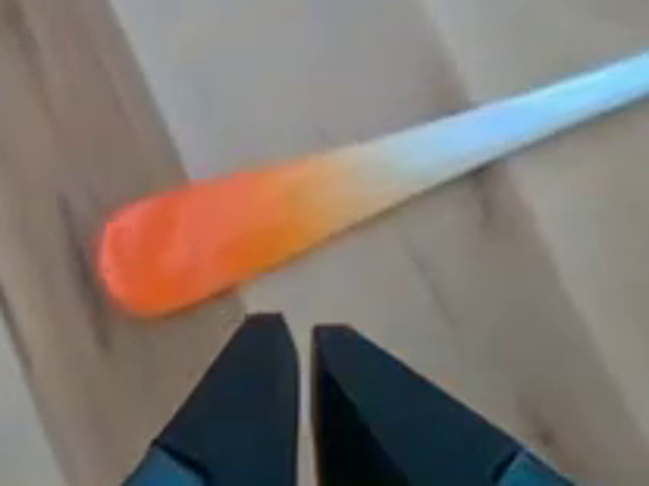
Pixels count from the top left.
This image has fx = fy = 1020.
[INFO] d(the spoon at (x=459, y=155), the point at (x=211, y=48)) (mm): 42
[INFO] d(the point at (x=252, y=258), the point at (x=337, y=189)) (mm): 17
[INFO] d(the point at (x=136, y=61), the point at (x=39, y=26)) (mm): 20
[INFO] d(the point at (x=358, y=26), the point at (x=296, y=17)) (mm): 10
